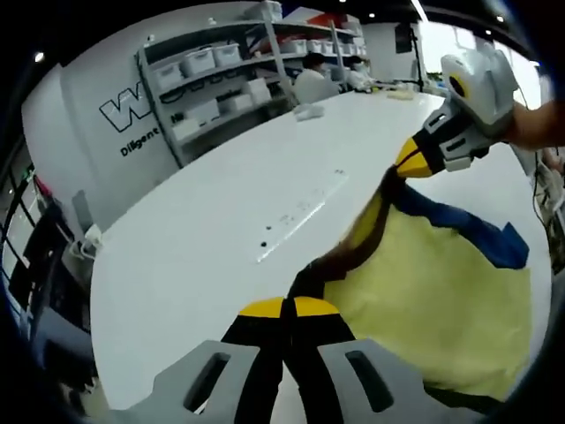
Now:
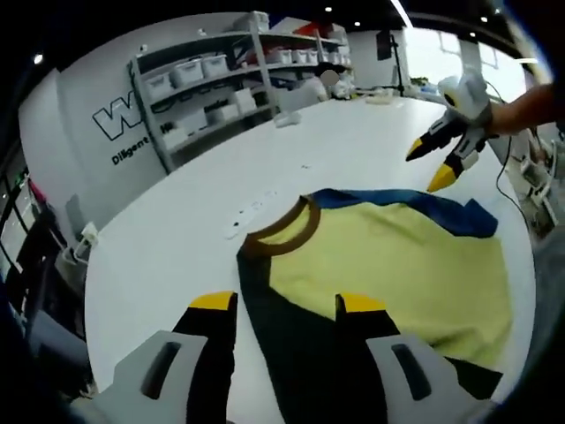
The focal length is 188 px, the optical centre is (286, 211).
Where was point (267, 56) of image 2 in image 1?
[281, 46]
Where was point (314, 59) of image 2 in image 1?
[330, 50]
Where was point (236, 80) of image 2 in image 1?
[249, 70]
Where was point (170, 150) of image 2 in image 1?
[181, 141]
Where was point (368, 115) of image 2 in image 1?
[394, 111]
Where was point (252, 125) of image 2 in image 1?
[267, 117]
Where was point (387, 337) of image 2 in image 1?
on the gripper
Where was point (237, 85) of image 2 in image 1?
[251, 74]
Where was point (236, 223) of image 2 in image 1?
[263, 244]
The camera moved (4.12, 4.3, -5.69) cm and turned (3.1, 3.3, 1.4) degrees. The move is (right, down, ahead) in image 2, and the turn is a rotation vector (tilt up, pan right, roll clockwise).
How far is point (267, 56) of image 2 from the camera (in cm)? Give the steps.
Same point in image 1: (281, 46)
Lens distortion: too large to triangulate
Estimated depth ≈ 218.0 cm
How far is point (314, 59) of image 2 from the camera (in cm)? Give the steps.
Same point in image 1: (330, 50)
Lens distortion: too large to triangulate
Estimated depth ≈ 250.2 cm
